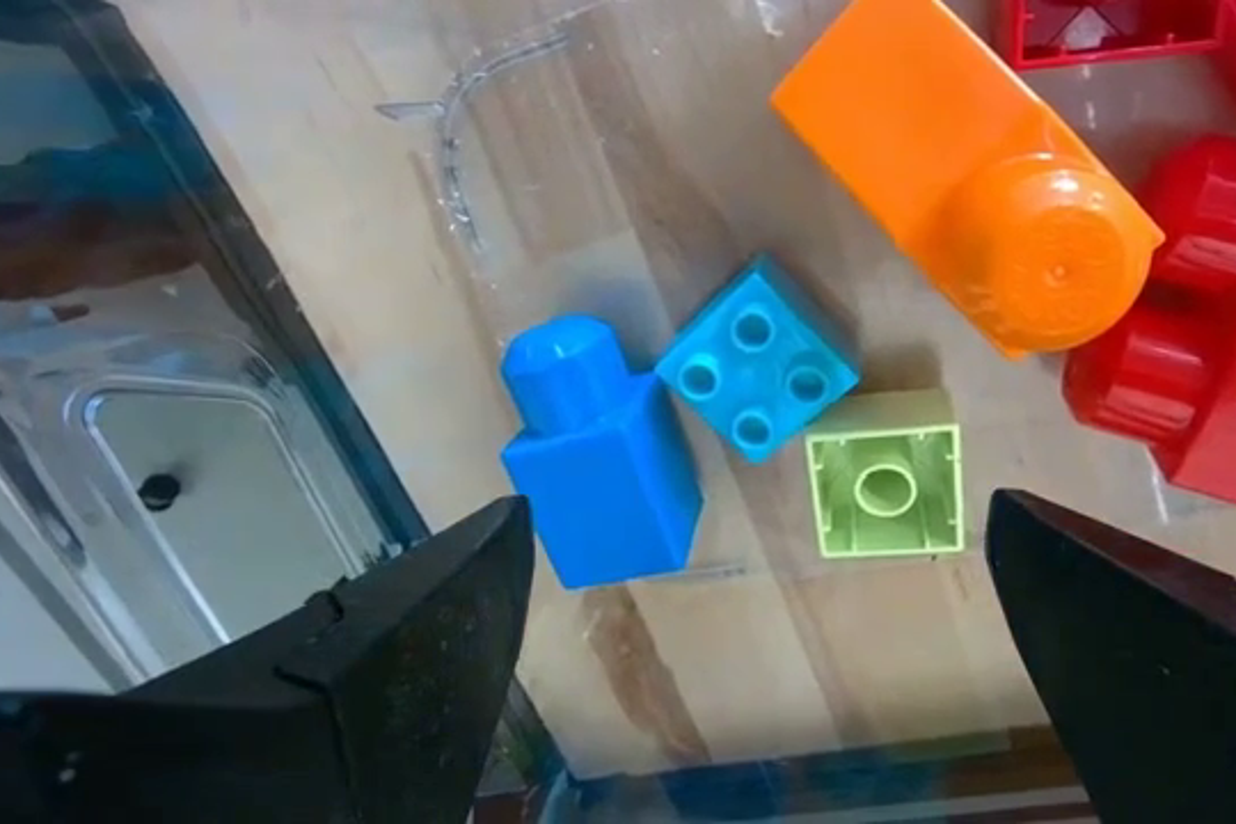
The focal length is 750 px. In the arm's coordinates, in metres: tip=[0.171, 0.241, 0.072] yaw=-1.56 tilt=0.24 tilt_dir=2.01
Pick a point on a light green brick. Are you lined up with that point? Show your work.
Light green brick: at (882, 445)
Spot straight below the gripper: (817, 384)
Error right in the image ≈ 0.015 m
Error up in the image ≈ -0.014 m
Image right, in the arm's axes = (cos(yaw), sin(yaw)) = (cos(-1.56), sin(-1.56)) = (0.011, -1.000)
Image up, in the arm's axes = (-sin(yaw), cos(yaw)) = (1.000, 0.011)
Move = error right × image right + error up × image up = 0.015 × (0.011, -1.000) + (-0.014) × (1.000, 0.011) = (-0.014, -0.015) m
New position = tip + move = (0.171, 0.241) + (-0.014, -0.015) = (0.157, 0.226) m
Distance to move = √((-0.014)² + (-0.015)²) = 0.021 m
Lined up (within 0.02 m)? 0.021 ≥ 0.02, so no
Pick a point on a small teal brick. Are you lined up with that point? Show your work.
Small teal brick: at (761, 367)
Spot straight below the gripper: (817, 384)
Error right in the image ≈ -0.012 m
Error up in the image ≈ 0.002 m
Image right, in the arm's axes = (cos(yaw), sin(yaw)) = (cos(-1.56), sin(-1.56)) = (0.011, -1.000)
Image up, in the arm's axes = (-sin(yaw), cos(yaw)) = (1.000, 0.011)
Move = error right × image right + error up × image up = -0.012 × (0.011, -1.000) + 0.002 × (1.000, 0.011) = (0.002, 0.012) m
New position = tip + move = (0.171, 0.241) + (0.002, 0.012) = (0.173, 0.253) m
Distance to move = √(0.002² + 0.012²) = 0.012 m
Lined up (within 0.02 m)? 0.012 < 0.02, so yes
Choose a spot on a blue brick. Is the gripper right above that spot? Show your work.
Blue brick: at (598, 458)
Spot straight below the gripper: (817, 384)
Error right in the image ≈ -0.045 m
Error up in the image ≈ -0.018 m
Image right, in the arm's axes = (cos(yaw), sin(yaw)) = (cos(-1.56), sin(-1.56)) = (0.011, -1.000)
Image up, in the arm's axes = (-sin(yaw), cos(yaw)) = (1.000, 0.011)
Move = error right × image right + error up × image up = -0.045 × (0.011, -1.000) + (-0.018) × (1.000, 0.011) = (-0.018, 0.045) m
New position = tip + move = (0.171, 0.241) + (-0.018, 0.045) = (0.153, 0.286) m
Distance to move = √((-0.018)² + 0.045²) = 0.048 m
Lined up (within 0.02 m)? 0.048 ≥ 0.02, so no
